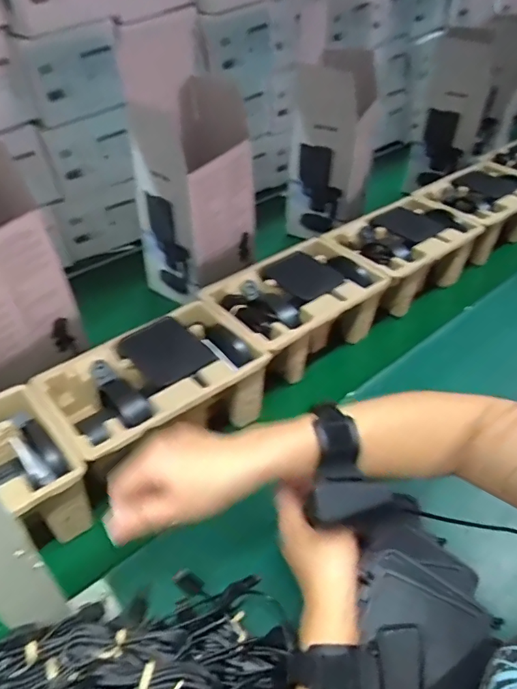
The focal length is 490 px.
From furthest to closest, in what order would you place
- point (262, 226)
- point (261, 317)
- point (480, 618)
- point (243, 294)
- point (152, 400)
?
point (262, 226), point (243, 294), point (261, 317), point (152, 400), point (480, 618)

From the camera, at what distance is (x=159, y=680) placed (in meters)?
0.341

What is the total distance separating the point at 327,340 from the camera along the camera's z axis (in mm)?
729

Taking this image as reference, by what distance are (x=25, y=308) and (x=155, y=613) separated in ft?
1.209

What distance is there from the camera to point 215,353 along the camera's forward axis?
22.64 inches

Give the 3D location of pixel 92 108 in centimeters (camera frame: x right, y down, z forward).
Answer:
(-25.4, -36.0, 75.5)

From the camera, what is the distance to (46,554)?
0.491 metres

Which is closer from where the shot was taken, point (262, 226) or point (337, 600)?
point (337, 600)

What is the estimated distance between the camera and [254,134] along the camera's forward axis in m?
1.106

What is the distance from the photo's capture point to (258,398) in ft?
1.977

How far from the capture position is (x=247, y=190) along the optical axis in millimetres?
755

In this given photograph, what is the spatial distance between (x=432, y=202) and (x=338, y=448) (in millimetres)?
586

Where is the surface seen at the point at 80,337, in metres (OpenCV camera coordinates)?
(-0.241, -0.010, 0.672)

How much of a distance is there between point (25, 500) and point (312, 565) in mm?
248

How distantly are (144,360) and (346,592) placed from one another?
1.077ft

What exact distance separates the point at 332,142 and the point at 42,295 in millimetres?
535

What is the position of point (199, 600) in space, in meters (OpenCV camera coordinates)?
(-0.053, 0.231, 0.445)

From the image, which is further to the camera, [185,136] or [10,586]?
[185,136]

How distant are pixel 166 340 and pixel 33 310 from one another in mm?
171

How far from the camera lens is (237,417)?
60.2 centimetres

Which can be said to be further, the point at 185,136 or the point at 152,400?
the point at 185,136

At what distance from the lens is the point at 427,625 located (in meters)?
0.427

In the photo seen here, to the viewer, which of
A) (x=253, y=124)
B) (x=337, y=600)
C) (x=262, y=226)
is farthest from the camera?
(x=253, y=124)
